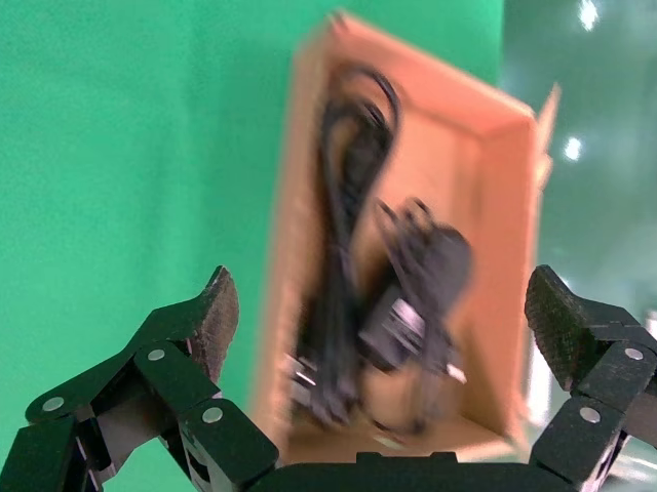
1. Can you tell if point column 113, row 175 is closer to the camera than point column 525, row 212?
Yes
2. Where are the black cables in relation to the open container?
Inside it
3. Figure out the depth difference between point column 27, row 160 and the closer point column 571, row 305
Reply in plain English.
Estimated 96 millimetres.
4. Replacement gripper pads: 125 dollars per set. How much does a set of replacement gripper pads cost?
A set costs 125 dollars.
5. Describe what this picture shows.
A gripper with two black fingers is above an open cardboard box holding black cables, with a bright green surface beside it.
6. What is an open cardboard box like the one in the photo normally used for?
It is normally used for storing or carrying things.
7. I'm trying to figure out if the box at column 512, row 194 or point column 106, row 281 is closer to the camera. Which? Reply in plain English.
Point column 106, row 281.
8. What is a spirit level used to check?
It is used to check whether a surface is level or plumb.
